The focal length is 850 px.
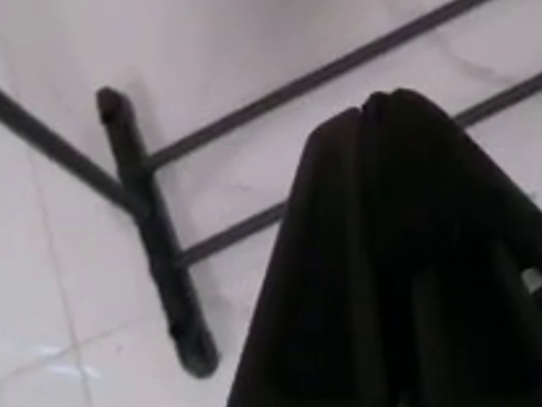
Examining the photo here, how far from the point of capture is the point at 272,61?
1076 millimetres

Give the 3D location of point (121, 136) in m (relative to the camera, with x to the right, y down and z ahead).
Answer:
(-0.187, -0.084, 1.073)

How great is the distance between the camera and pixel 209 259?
1006 millimetres

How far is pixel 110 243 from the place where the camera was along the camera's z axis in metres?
1.051

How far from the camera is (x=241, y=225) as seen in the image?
1.004 meters

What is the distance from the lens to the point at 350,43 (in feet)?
3.451

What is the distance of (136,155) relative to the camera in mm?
1066

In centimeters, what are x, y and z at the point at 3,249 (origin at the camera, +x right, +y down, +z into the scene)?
(-33.7, 5.7, 109.4)

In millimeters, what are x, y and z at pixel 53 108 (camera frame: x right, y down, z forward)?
(-292, -129, 1153)

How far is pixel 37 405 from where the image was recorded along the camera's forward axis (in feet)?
3.299

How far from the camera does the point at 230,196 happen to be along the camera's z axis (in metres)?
1.027

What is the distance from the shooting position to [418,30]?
102.4 cm
